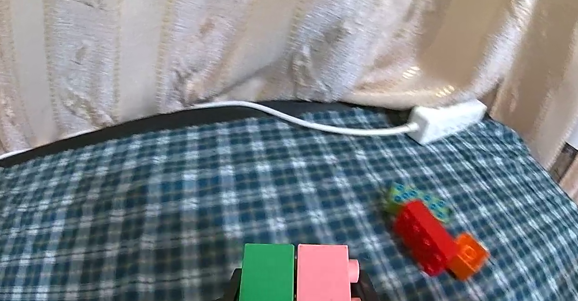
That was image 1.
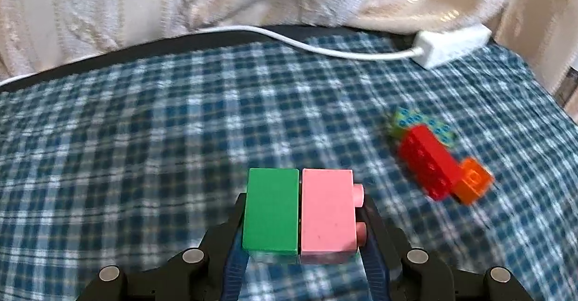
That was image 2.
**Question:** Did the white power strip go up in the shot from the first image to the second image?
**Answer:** Yes.

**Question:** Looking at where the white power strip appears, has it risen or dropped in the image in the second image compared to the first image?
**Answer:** Risen.

